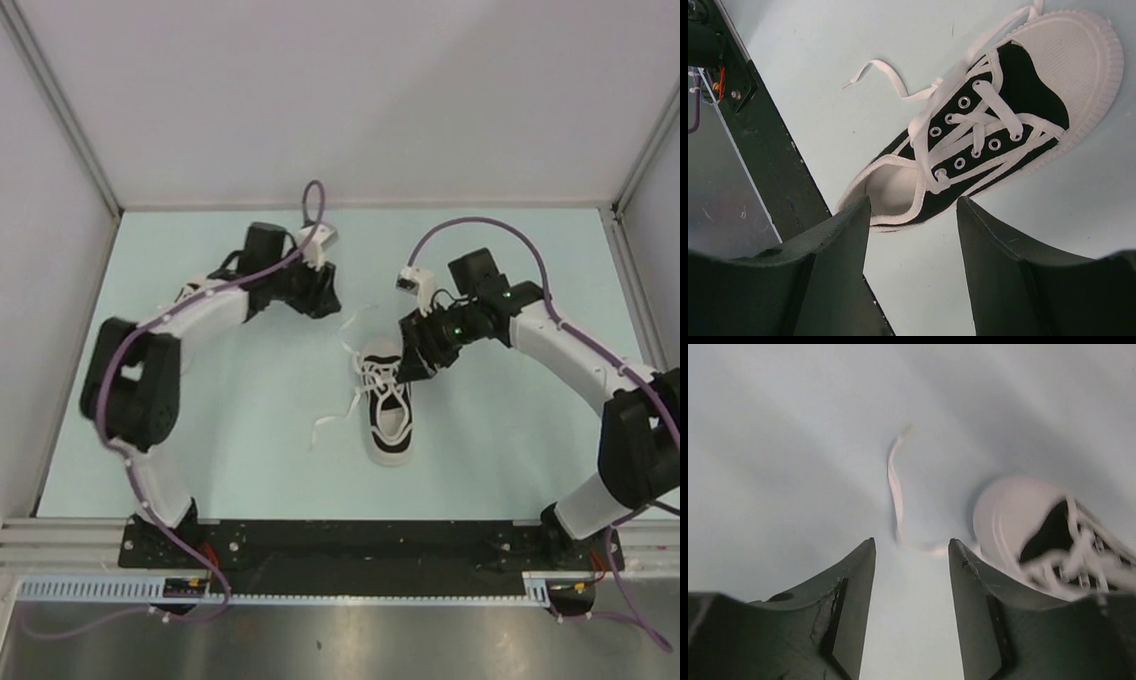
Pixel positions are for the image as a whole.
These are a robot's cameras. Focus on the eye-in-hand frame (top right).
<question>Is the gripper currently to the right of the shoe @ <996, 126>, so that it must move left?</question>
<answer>no</answer>
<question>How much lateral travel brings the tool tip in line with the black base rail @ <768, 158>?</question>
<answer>left by 22 centimeters</answer>
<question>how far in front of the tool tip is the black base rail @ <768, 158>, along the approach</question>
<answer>approx. 19 centimeters</answer>
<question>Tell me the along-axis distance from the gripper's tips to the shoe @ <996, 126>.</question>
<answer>approx. 6 centimeters</answer>
